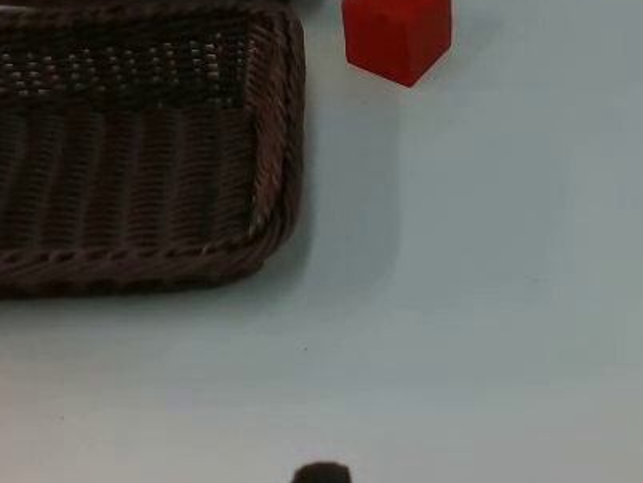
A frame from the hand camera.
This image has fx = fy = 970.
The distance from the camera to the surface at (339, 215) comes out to 21 inches.
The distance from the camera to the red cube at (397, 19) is 22 inches.
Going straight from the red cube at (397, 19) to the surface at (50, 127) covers 8 inches.
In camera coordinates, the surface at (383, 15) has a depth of 22 inches.
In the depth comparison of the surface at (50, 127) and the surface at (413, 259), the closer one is the surface at (413, 259).
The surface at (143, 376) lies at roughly 19 inches from the camera.
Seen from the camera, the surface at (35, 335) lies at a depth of 20 inches.
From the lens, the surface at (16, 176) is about 22 inches away.
